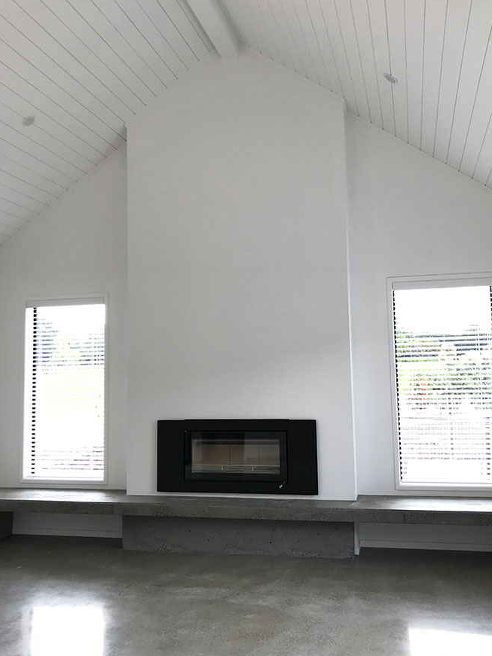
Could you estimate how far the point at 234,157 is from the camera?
233 inches

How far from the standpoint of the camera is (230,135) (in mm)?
5934

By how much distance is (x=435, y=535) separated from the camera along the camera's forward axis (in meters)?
5.55

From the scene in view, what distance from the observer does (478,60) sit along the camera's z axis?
11.9 feet

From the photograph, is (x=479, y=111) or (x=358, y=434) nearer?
(x=479, y=111)

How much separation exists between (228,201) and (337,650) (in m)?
3.75

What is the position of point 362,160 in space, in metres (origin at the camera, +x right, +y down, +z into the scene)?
(1.05, -1.52, 5.90)

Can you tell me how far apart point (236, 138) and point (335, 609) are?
3969mm

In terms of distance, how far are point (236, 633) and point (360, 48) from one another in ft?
12.7

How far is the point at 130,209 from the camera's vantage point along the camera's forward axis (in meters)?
6.10

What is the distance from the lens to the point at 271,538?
5485 mm

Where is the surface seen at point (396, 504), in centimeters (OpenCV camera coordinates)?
(119, 139, 516)

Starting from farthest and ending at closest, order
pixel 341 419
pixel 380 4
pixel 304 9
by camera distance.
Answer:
pixel 341 419
pixel 304 9
pixel 380 4

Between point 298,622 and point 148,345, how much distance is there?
2807 mm

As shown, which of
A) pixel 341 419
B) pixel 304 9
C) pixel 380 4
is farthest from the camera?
pixel 341 419

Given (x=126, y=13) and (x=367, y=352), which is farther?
(x=367, y=352)

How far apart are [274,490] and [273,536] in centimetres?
37

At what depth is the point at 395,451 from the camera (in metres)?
5.65

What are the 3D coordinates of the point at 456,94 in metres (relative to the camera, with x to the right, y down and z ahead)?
(1.37, -1.51, 4.21)

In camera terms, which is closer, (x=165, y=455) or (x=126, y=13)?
(x=126, y=13)

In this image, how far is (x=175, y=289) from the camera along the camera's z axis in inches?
234

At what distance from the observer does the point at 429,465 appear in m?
5.59

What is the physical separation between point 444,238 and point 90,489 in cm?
400
